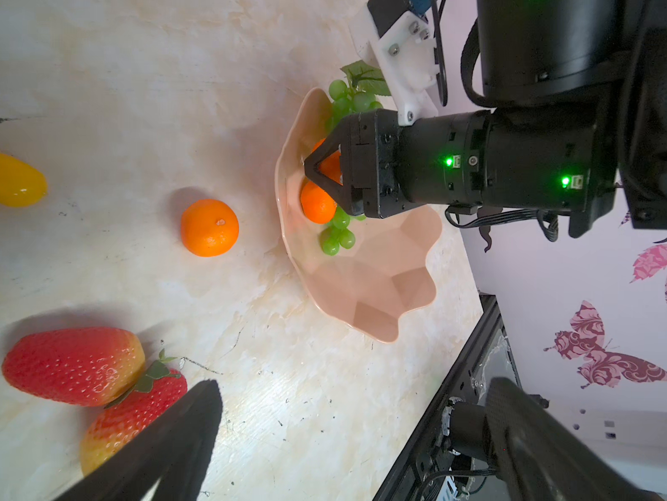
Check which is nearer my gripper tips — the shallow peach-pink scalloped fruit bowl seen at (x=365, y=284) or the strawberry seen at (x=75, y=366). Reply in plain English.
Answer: It would be the strawberry.
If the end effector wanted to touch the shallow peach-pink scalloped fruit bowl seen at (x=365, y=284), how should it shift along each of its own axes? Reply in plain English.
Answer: It's 1.9 cm to the right, 10.9 cm down and 21.1 cm forward in the gripper's frame.
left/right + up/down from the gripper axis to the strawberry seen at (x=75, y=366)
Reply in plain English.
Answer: Aligning the claw with the strawberry seen at (x=75, y=366) in the gripper's frame takes 14.7 cm to the left and 3.9 cm down.
